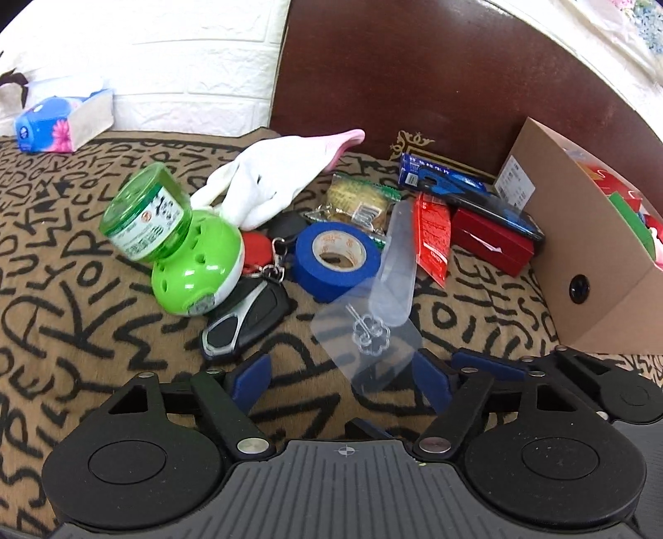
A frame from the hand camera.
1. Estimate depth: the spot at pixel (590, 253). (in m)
approx. 0.21 meters
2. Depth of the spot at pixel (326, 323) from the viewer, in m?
approx. 0.18 meters
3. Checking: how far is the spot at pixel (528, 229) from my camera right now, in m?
approx. 0.25 meters
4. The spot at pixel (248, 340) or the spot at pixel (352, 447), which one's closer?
the spot at pixel (352, 447)
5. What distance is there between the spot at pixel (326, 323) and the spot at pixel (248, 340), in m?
approx. 0.05 meters
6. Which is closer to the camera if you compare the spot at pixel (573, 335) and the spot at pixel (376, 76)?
the spot at pixel (573, 335)
